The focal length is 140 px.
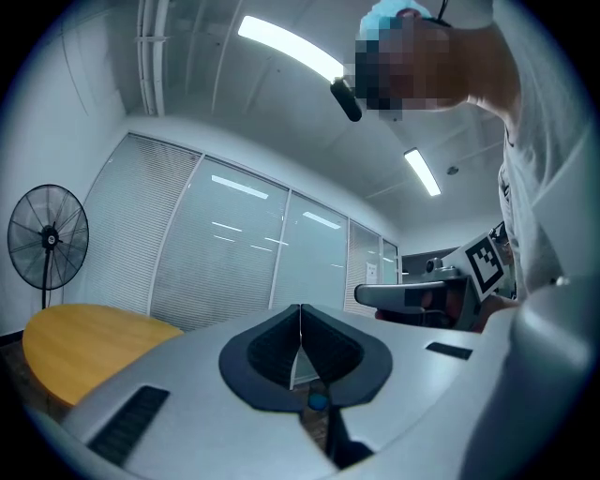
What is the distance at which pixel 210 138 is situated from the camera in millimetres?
1288

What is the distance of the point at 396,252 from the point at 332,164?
2552 millimetres

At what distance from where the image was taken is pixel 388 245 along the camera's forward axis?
2901 millimetres

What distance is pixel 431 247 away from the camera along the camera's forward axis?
252.9 centimetres

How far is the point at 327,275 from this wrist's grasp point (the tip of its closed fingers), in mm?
1746

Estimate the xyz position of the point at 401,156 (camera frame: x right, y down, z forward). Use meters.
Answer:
(1.866, -1.522, 2.062)

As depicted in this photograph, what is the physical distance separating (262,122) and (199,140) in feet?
3.228

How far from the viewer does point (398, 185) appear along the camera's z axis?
214.8cm

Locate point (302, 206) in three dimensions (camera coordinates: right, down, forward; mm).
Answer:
(27, -409, 1781)

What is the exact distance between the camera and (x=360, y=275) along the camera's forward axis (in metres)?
2.114

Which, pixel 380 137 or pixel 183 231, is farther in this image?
pixel 380 137

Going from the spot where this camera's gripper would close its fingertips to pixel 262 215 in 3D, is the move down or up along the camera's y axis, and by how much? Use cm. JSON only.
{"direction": "up", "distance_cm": 30.6}

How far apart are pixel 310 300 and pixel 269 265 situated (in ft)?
2.110

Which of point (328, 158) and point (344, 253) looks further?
point (328, 158)

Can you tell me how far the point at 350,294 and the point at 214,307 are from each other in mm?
1713

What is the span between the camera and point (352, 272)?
2.027 m

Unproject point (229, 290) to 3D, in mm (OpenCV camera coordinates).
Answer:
(-647, 471, 1173)

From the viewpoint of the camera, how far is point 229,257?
48.50 inches

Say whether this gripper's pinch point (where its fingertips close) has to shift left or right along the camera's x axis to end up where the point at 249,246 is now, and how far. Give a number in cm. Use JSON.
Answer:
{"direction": "left", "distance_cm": 50.5}

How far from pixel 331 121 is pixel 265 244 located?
2090 mm

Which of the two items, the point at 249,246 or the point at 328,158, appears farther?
the point at 328,158

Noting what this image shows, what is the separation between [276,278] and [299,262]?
1.084 ft

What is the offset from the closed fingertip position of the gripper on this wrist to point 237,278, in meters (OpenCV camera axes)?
(-0.591, 0.323, 1.122)

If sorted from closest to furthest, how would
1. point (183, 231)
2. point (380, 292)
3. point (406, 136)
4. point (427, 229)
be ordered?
point (380, 292) < point (183, 231) < point (406, 136) < point (427, 229)

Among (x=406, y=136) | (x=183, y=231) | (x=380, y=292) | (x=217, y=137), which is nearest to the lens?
(x=380, y=292)

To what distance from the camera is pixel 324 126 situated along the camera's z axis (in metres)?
1.884

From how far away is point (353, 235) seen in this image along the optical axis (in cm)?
221.8
